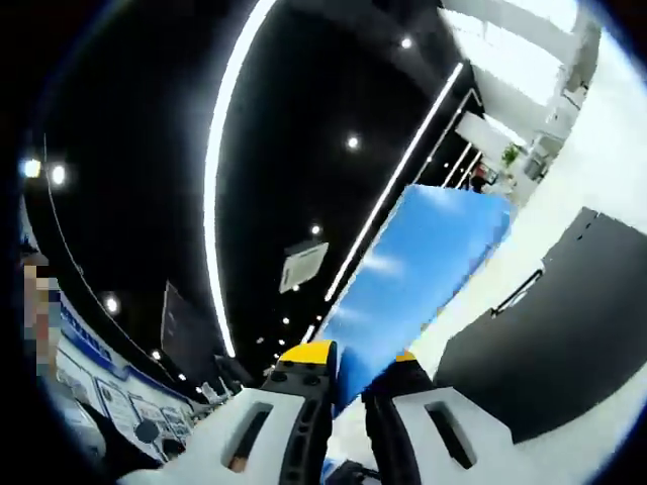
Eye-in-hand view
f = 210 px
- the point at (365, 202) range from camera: 423.2 cm
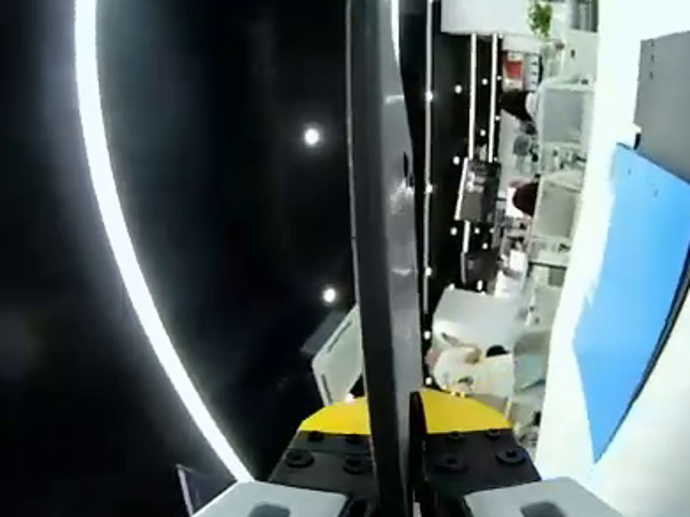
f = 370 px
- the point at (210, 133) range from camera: 240.5 cm
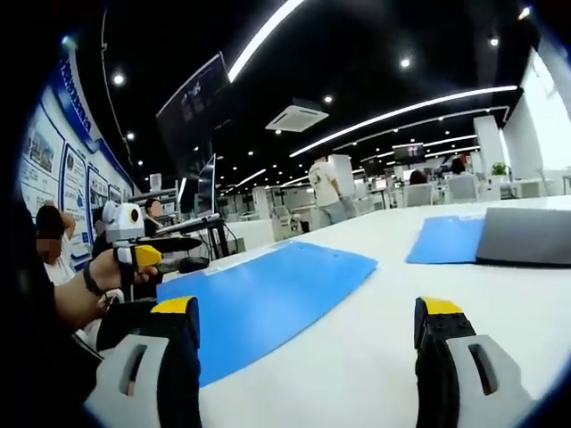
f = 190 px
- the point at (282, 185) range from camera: 574.9 cm
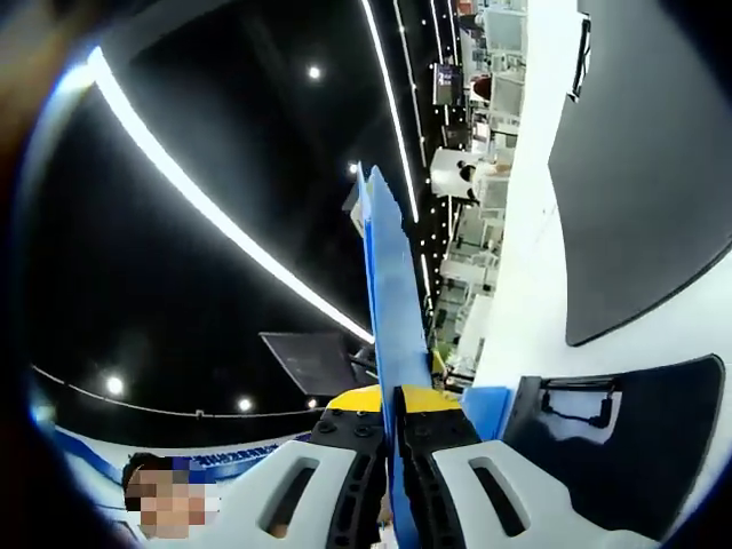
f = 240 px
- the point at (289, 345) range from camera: 91.7 cm
